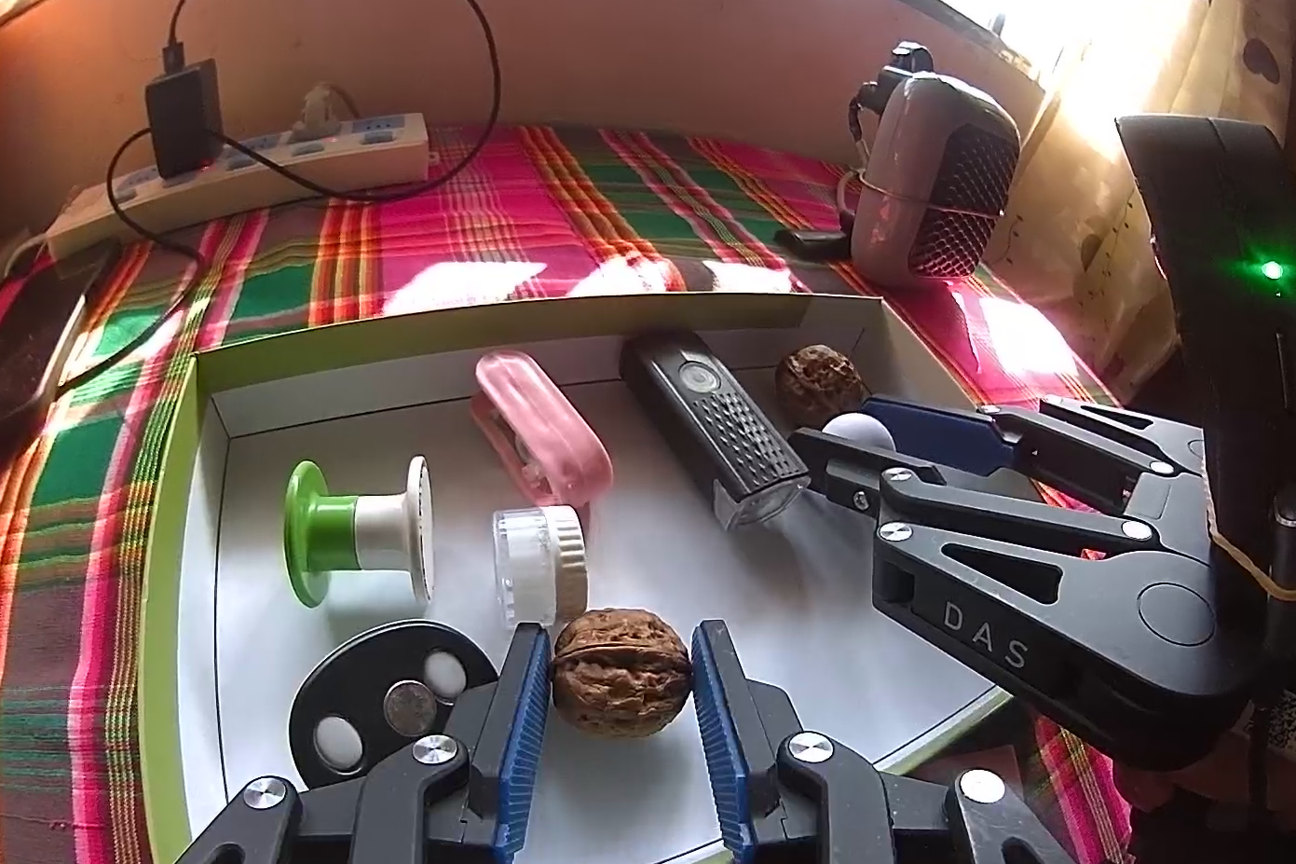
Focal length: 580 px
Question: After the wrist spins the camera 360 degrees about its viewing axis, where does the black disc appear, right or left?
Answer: Left

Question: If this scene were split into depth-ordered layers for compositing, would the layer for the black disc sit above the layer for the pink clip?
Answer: Yes

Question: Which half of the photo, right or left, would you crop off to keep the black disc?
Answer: Right

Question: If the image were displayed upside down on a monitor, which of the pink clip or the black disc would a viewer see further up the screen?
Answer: The black disc

